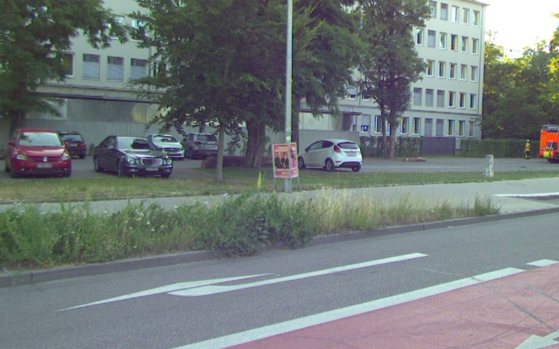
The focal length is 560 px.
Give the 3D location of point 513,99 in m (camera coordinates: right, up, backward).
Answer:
(25.67, 7.89, -59.62)

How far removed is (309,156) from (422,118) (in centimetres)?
3788

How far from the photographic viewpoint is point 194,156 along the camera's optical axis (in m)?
34.4

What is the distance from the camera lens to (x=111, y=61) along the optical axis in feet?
149

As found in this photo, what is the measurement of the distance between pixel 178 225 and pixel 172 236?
0.57 meters

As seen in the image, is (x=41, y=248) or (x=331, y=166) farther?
(x=331, y=166)

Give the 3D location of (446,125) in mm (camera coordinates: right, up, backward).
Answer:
(19317, 5400, -63394)

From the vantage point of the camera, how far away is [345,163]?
82.7ft

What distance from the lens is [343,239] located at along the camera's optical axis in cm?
934

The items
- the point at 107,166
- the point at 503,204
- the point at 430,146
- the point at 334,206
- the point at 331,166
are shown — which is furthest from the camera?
the point at 430,146

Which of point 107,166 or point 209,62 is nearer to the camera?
point 209,62

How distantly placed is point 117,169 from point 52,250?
13.4 metres

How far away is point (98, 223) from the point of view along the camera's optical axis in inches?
310

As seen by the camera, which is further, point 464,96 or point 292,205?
point 464,96

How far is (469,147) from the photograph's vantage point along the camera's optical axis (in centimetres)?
5215

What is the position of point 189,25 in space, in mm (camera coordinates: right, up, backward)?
(-2877, 4670, -18388)

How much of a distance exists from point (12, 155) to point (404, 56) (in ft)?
94.2

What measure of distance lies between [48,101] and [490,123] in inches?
1746

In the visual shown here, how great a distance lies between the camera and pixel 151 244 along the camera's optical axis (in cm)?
784

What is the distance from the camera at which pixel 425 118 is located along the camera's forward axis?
61.8m

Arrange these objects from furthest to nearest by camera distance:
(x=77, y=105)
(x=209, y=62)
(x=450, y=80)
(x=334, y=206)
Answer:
(x=450, y=80), (x=77, y=105), (x=209, y=62), (x=334, y=206)

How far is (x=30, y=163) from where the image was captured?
18.5m

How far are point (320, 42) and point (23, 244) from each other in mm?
18412
